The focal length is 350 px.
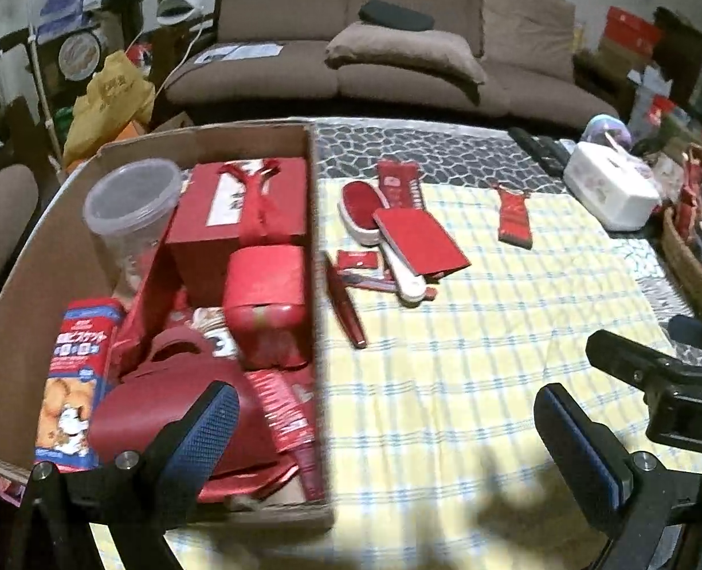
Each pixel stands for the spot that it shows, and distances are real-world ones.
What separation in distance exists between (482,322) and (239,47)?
1.345 metres

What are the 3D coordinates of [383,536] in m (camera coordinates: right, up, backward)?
(0.020, -0.190, -0.217)

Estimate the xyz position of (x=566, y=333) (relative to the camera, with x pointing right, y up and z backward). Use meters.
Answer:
(0.247, -0.057, -0.351)

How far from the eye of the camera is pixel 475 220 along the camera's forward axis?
479 mm

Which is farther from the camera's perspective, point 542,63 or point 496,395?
point 542,63

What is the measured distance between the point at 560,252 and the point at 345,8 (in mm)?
1492

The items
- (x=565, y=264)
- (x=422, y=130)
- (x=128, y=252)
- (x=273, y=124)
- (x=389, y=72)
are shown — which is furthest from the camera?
(x=389, y=72)

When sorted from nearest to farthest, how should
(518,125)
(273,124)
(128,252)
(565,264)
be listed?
(128,252), (273,124), (565,264), (518,125)

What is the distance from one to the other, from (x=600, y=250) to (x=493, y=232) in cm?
19.7

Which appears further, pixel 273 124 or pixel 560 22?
pixel 560 22

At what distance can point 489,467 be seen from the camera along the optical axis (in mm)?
256

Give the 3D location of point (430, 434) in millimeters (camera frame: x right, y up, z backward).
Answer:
(65, -127, -275)

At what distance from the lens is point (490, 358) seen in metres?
0.329

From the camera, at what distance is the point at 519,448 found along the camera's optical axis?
265 mm

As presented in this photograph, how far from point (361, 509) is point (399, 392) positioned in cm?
10.9

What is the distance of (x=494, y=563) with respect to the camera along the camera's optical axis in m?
0.197

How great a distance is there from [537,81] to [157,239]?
1600 millimetres

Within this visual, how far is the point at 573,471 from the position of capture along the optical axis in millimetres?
70

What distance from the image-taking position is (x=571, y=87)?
1.242m

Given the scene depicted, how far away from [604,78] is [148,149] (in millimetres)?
1932

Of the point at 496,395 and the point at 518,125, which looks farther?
the point at 518,125

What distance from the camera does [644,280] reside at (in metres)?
0.424

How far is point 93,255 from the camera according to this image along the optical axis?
0.309 m
